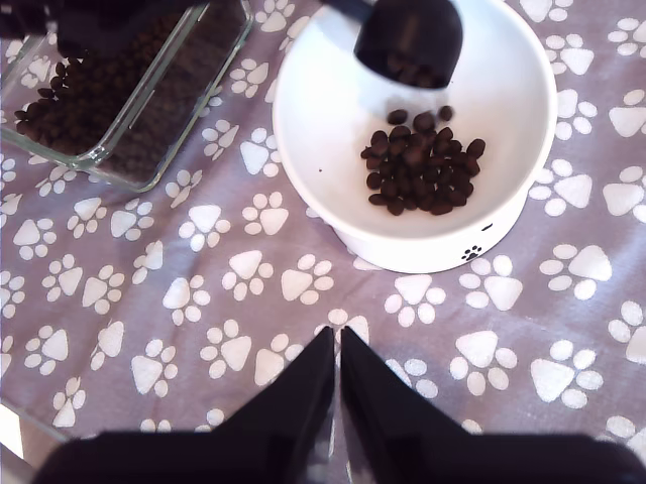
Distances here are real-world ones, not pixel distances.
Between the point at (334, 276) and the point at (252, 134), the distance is 12 cm.
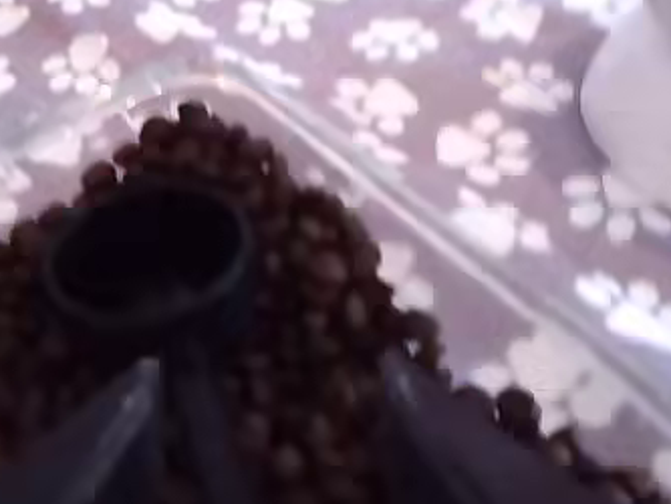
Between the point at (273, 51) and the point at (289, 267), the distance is 15 cm.
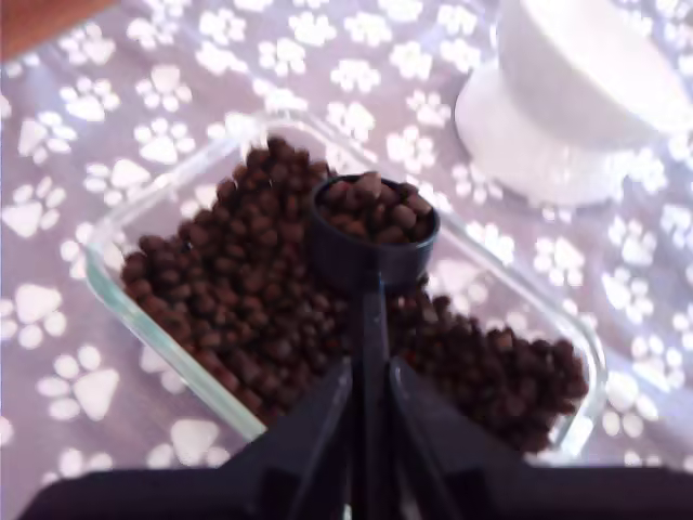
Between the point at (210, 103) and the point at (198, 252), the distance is 13 cm.
